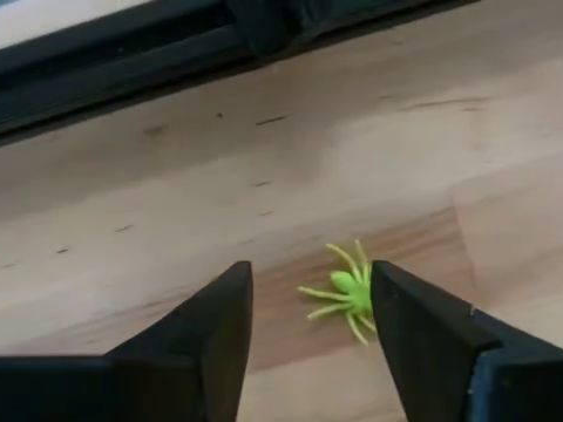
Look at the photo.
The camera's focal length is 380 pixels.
Q: Looking at the image, is the green spider situated on the gripper's left or right?
A: right
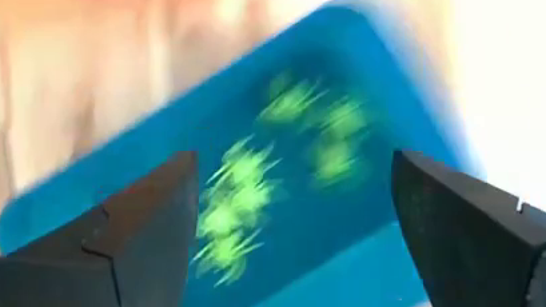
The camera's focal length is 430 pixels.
Q: Looking at the image, is the bright green spider at pixel (334, 152) situated on the gripper's left or right?
A: right
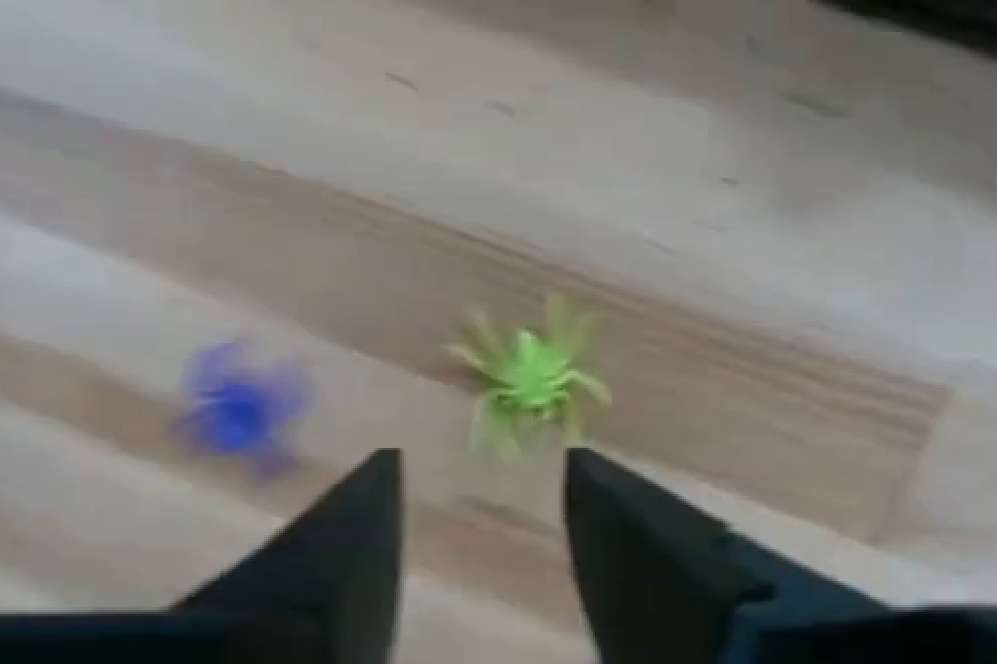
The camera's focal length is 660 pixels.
Q: Looking at the image, is the green spider at pixel (527, 366) situated on the gripper's left or right?
A: right
